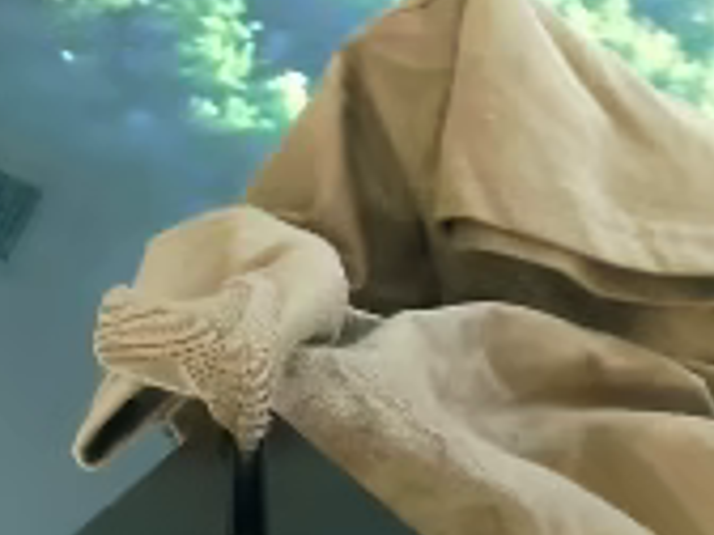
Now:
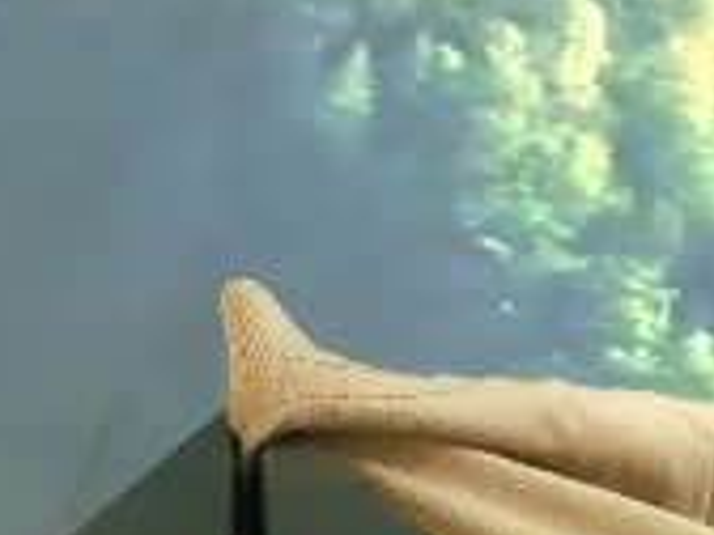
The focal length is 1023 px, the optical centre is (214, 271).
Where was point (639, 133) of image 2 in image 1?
out of view
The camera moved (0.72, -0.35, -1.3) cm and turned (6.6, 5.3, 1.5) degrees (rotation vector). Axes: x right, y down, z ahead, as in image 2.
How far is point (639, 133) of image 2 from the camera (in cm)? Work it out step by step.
Same point in image 1: out of view, so can't triangulate
Depth by eye ≈ 39.9 cm
